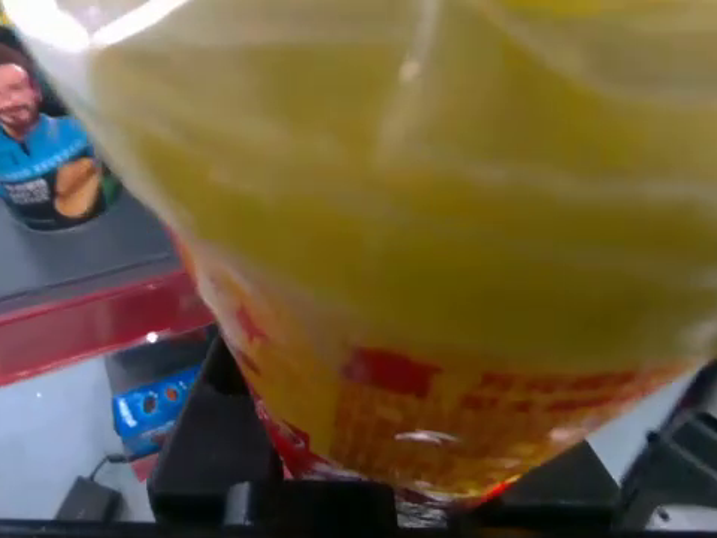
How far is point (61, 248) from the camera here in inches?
9.26

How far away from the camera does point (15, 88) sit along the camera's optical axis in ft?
0.560

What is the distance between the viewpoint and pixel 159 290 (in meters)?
0.245

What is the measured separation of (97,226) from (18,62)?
0.098 metres

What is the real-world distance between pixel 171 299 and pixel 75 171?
0.258 ft

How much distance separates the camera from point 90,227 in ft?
0.805

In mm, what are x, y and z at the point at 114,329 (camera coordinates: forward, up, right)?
(243, -32, -128)

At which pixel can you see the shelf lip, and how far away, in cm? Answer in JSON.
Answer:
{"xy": [82, 308], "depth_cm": 22.8}

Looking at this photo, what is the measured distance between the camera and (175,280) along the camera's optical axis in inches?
9.83

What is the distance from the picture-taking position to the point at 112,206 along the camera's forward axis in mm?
255

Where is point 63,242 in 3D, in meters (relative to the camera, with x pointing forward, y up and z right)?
(0.237, 0.013, -0.152)

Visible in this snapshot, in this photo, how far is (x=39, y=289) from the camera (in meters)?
0.222

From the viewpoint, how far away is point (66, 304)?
8.83 inches

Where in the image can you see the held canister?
(463, 254)
